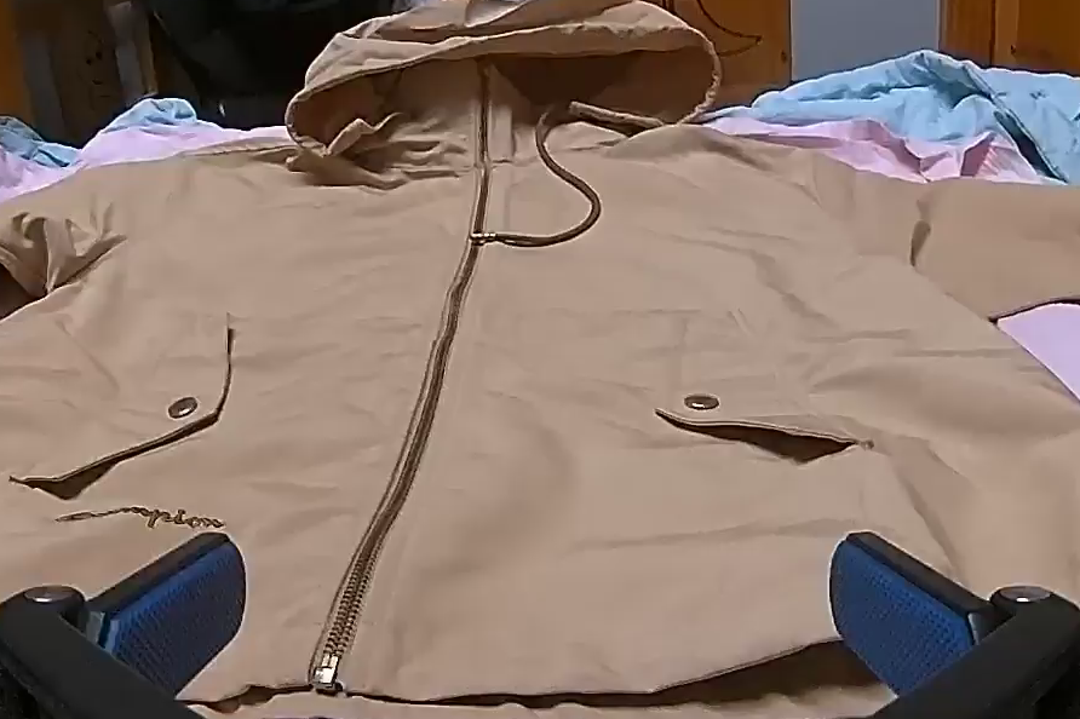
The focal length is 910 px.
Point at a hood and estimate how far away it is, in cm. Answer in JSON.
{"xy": [395, 97], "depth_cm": 62.5}
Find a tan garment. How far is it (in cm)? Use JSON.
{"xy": [536, 430], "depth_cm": 37.6}
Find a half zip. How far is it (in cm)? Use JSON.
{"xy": [348, 605], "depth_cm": 27.1}
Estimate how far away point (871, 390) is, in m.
0.368
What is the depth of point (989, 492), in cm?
29.3
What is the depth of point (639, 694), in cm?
23.3
